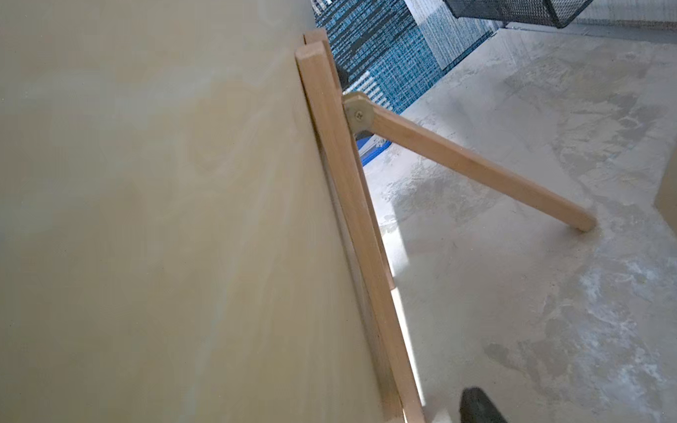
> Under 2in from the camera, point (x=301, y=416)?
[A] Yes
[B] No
[B] No
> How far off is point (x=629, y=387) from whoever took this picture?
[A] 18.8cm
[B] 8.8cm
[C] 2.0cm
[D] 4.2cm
[A] 18.8cm
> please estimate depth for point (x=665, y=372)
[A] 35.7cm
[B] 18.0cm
[B] 18.0cm
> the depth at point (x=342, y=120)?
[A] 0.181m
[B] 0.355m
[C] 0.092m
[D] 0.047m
[A] 0.181m
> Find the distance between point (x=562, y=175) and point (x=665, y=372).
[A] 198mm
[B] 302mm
[A] 198mm
